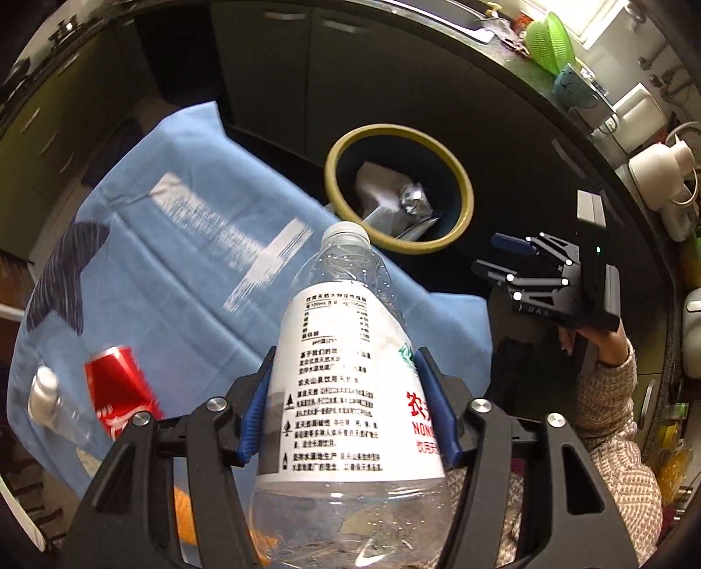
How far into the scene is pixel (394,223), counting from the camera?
Roughly 44.3 centimetres.
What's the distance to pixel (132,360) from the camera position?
Roughly 20.8 centimetres.
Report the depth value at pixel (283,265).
Roughly 26.3 centimetres.
